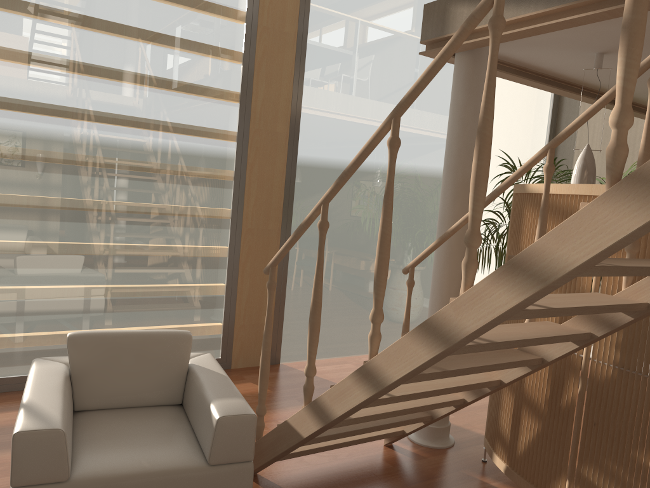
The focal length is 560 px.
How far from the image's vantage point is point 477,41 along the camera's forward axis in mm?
3104

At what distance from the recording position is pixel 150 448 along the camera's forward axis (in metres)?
2.29

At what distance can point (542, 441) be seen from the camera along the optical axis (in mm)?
2756

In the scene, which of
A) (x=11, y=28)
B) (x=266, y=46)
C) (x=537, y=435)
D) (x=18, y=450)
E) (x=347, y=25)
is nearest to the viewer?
(x=18, y=450)

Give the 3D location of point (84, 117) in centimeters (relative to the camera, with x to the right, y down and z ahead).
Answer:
(-163, -85, 380)

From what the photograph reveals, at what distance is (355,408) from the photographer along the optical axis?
7.20ft

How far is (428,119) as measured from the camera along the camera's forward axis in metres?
5.51

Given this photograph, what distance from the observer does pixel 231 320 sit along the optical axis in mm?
4583

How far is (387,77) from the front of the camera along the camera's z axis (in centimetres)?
517

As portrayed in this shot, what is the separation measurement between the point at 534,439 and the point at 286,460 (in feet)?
4.34

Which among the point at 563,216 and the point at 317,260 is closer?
the point at 317,260

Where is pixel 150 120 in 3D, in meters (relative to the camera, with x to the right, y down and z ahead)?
(-1.25, -0.89, 4.05)

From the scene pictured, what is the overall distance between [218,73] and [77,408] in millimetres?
2678

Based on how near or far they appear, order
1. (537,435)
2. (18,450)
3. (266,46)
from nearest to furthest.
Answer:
1. (18,450)
2. (537,435)
3. (266,46)

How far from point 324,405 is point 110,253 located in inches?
91.9

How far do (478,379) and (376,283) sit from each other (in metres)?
0.97

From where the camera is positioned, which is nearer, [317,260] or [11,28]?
[317,260]

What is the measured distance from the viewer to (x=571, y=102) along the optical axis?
6423 millimetres

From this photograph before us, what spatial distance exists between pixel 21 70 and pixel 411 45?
332cm

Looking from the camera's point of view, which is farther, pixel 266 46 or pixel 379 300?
pixel 266 46

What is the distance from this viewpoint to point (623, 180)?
1320 millimetres

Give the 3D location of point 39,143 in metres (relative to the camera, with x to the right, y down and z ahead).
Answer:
(-1.87, -0.65, 3.67)

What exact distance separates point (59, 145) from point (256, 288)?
1.82m
